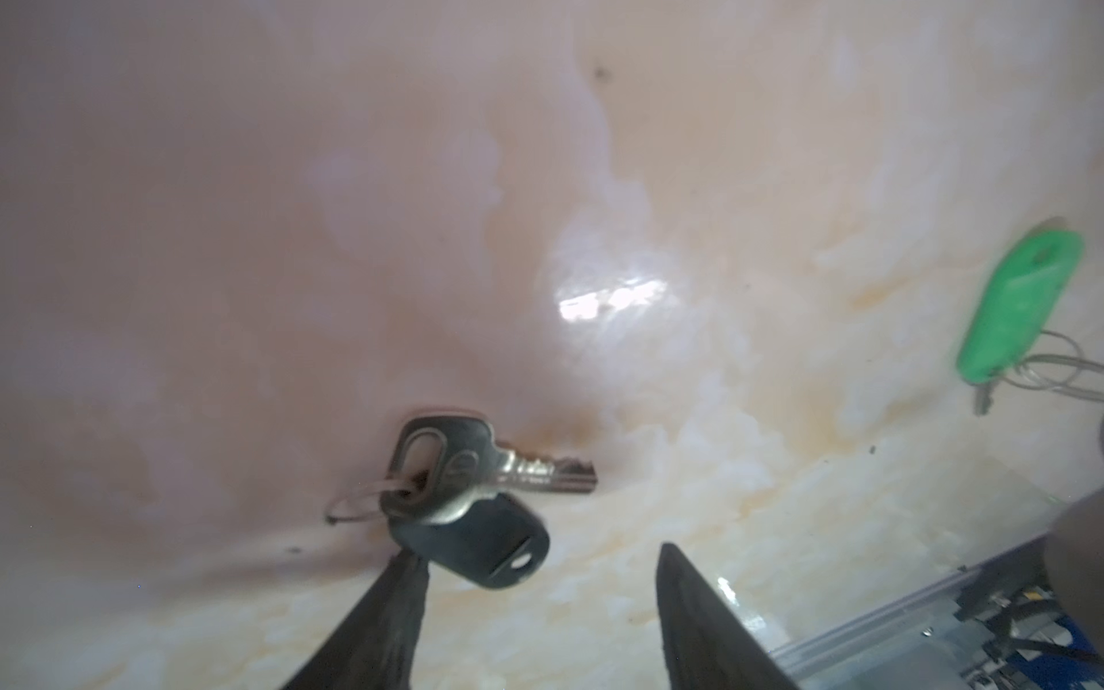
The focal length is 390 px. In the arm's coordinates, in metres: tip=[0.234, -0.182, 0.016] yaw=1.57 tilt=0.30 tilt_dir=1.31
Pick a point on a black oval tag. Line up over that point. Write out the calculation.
Black oval tag: at (478, 544)
Where the gripper would land: (526, 544)
Gap right in the picture ≈ -0.012 m
Gap up in the picture ≈ 0.006 m
Picture right, in the arm's axes = (cos(yaw), sin(yaw)) = (cos(1.57), sin(1.57)) = (0.001, 1.000)
Picture up, in the arm's axes = (-sin(yaw), cos(yaw)) = (-1.000, 0.001)
Move = gap right × picture right + gap up × picture up = -0.012 × (0.001, 1.000) + 0.006 × (-1.000, 0.001) = (-0.006, -0.012) m
New position = tip + move = (0.234, -0.182) + (-0.006, -0.012) = (0.228, -0.194) m
Length of the move = √((-0.006)² + (-0.012)²) = 0.013 m
Lined up to begin with (within 0.02 m)? 0.013 < 0.02, so yes
